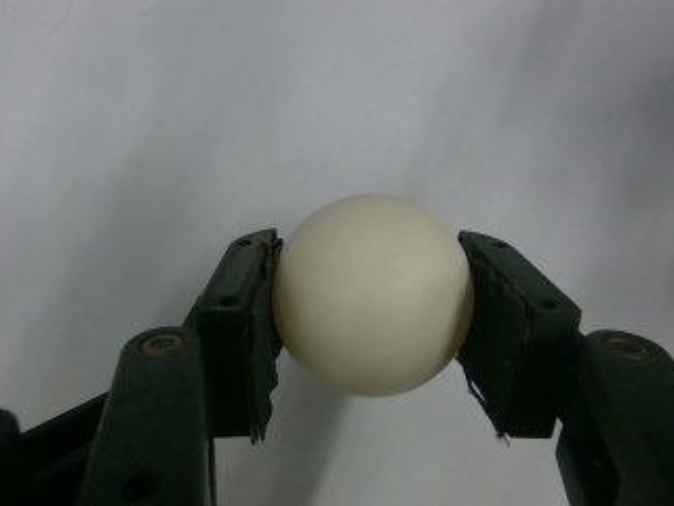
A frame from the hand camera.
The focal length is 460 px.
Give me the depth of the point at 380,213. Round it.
~8 cm
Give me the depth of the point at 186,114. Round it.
~14 cm
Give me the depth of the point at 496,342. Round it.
~7 cm
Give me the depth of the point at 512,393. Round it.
~7 cm
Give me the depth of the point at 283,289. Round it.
~8 cm
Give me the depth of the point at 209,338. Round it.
~7 cm
